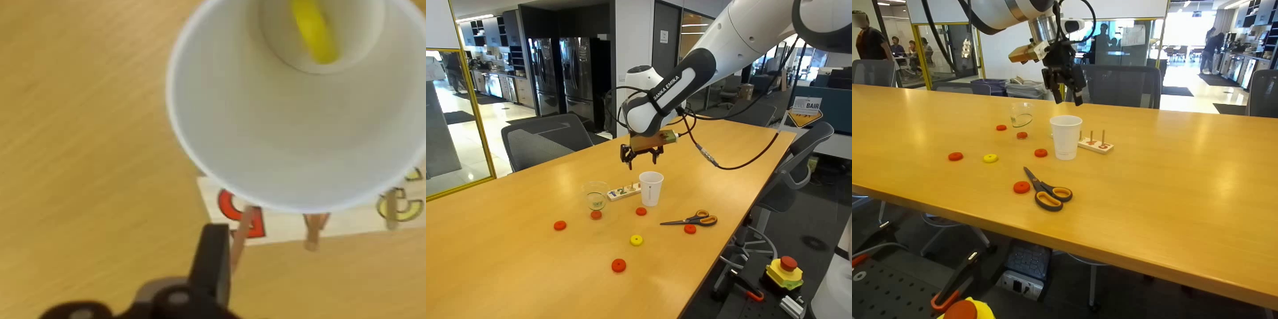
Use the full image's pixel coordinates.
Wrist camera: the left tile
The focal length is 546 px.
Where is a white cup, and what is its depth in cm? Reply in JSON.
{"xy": [309, 129], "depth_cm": 22.9}
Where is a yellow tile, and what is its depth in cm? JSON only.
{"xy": [312, 21], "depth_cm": 24.5}
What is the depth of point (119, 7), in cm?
28.1
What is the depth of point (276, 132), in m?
0.225
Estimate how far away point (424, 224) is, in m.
0.313
